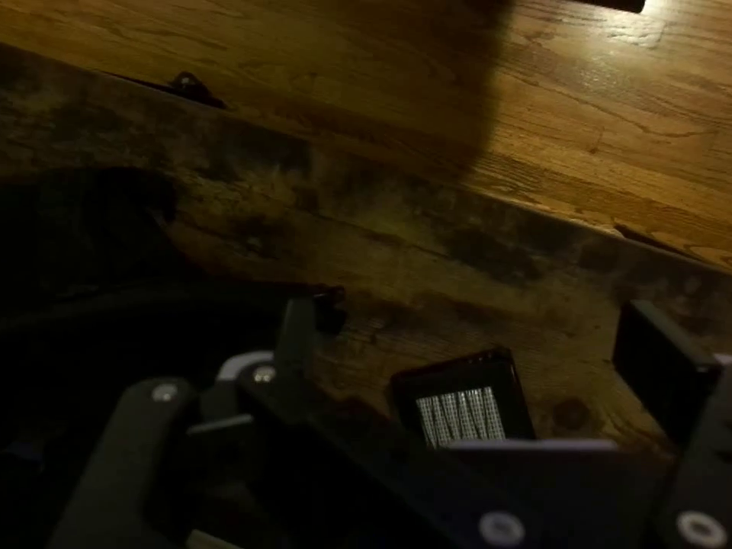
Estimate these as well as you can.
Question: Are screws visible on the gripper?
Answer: Yes, there are shiny metal screw heads on the gripper.

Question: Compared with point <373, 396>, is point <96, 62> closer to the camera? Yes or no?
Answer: no

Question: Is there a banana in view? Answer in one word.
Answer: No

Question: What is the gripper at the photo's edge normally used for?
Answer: It is normally used for grasping and holding objects.

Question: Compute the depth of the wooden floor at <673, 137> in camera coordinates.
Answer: 1.097 m

